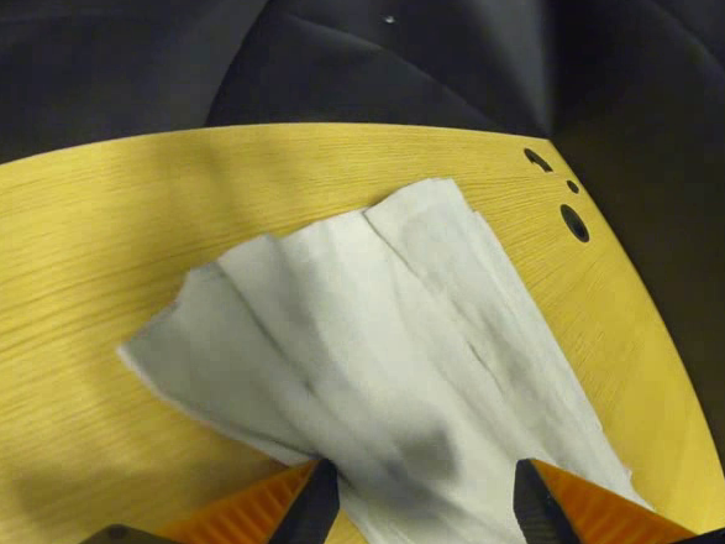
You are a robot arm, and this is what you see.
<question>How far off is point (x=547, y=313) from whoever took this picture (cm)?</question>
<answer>27.0 centimetres</answer>
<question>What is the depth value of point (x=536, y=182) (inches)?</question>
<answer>15.3 inches</answer>
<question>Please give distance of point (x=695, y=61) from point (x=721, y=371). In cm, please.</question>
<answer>48.3 centimetres</answer>
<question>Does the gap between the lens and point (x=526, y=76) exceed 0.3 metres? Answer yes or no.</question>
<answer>yes</answer>
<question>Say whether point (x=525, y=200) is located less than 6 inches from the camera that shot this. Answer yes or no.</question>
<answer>no</answer>
